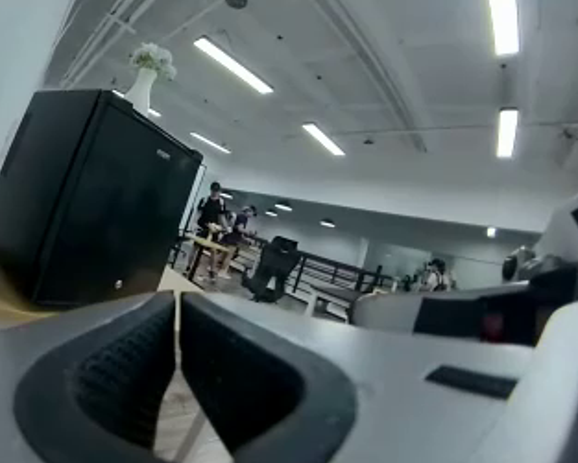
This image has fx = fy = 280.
more distant: the spot at pixel (x=357, y=179) or the spot at pixel (x=82, y=94):
The spot at pixel (x=357, y=179)
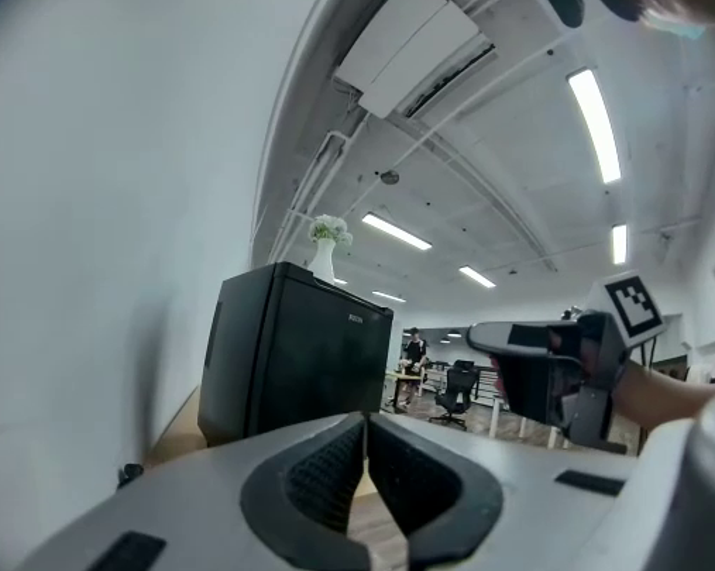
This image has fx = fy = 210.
more distant: the spot at pixel (x=318, y=121) or the spot at pixel (x=526, y=207):
The spot at pixel (x=526, y=207)
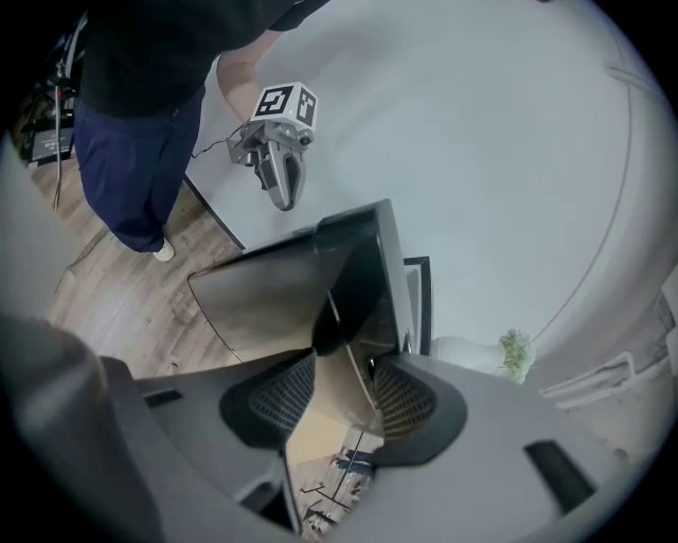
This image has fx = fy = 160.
more distant: the spot at pixel (x=297, y=155) or the spot at pixel (x=450, y=265):
The spot at pixel (x=450, y=265)
